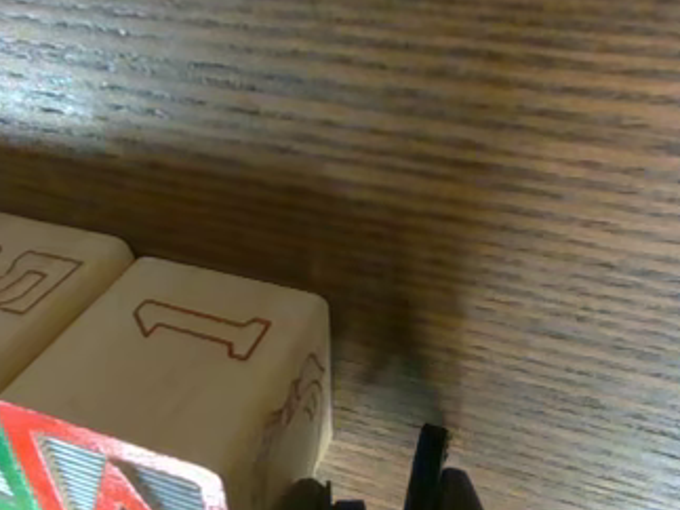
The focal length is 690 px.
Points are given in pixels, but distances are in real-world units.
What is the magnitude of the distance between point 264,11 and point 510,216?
3.5 cm

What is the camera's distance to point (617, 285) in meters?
0.08

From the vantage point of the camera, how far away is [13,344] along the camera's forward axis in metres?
0.08

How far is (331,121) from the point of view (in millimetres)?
78

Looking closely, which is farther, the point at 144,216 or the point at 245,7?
the point at 144,216

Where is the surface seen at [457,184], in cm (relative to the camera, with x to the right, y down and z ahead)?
(1.3, -0.8, 7.6)

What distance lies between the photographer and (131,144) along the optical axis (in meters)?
0.09

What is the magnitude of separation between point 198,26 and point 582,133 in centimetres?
4.3

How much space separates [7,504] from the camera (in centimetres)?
9.5

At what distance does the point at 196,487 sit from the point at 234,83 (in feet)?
0.15

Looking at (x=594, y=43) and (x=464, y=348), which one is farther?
(x=464, y=348)

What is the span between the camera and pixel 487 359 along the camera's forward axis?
0.09 metres

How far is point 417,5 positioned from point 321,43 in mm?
11

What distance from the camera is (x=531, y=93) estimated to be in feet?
0.22

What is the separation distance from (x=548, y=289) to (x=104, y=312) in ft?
0.18

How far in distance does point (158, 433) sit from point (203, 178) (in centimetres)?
3.3

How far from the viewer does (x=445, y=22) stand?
67 millimetres

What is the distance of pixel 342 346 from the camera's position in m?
0.10

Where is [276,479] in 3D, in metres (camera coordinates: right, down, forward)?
(-0.008, 0.028, 0.085)

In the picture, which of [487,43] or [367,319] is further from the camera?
[367,319]

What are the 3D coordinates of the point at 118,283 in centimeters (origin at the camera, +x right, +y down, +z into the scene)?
(-3.0, 0.4, 9.4)
